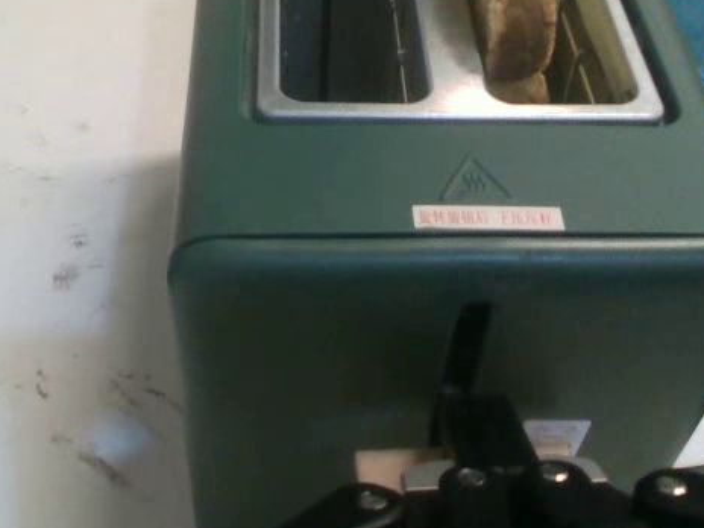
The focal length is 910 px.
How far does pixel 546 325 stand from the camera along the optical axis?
0.640 ft

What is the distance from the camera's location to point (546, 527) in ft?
0.421

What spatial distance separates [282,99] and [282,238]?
0.041 meters

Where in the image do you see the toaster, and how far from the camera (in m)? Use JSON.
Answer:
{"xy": [326, 326], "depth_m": 0.191}

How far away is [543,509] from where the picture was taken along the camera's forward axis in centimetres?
12.9

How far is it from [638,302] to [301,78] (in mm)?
195

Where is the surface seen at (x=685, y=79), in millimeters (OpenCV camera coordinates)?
(77, -43, 221)

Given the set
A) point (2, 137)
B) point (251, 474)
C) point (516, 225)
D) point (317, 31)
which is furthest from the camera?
point (2, 137)

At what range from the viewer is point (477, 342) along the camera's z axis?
19.8 centimetres

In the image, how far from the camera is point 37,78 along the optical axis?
18.13 inches

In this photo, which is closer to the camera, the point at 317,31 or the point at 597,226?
the point at 597,226

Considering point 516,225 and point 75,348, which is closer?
point 516,225

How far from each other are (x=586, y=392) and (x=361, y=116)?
0.268 feet

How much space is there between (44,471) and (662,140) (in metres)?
0.229

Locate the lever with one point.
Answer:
(386, 468)

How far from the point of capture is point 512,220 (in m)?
0.187

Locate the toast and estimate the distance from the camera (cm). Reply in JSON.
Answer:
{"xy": [512, 8], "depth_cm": 21.1}

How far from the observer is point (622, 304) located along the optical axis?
7.55 inches

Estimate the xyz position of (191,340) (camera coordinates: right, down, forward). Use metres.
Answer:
(-0.034, 0.016, 0.195)

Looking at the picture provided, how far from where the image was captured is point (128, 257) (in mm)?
385
